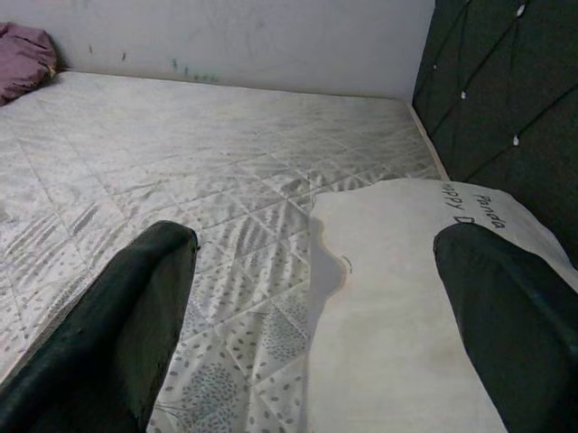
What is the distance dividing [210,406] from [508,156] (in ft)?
1.932

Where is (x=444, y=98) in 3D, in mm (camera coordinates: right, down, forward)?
(394, -293, 930)

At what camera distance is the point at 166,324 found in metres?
0.083

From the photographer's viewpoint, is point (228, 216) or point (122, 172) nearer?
point (228, 216)

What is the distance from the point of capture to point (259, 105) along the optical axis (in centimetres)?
115.9

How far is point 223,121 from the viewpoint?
105.1 cm

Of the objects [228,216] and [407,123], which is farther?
[407,123]

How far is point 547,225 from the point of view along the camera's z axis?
50.0 cm

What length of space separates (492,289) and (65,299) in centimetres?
58.2

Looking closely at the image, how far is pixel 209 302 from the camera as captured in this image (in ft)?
1.753

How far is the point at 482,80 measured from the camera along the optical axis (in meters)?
0.730

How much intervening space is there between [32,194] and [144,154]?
0.244 meters

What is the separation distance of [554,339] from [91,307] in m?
0.079

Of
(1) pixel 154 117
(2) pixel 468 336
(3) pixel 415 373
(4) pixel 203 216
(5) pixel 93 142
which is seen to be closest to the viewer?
(2) pixel 468 336

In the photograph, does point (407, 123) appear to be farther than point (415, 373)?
Yes

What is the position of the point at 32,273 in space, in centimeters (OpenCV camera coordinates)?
(-39.2, 9.1, 55.8)

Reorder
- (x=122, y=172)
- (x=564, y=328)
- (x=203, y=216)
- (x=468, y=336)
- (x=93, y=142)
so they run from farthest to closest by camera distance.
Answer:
1. (x=93, y=142)
2. (x=122, y=172)
3. (x=203, y=216)
4. (x=468, y=336)
5. (x=564, y=328)

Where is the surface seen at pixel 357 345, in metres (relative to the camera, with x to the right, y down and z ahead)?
(0.064, 0.124, 0.347)

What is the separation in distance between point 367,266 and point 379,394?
0.146 metres

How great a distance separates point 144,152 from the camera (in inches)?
34.71

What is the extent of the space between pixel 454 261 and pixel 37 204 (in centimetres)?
79.9

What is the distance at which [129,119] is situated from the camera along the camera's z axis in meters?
1.031

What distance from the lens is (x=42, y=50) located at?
1255 millimetres
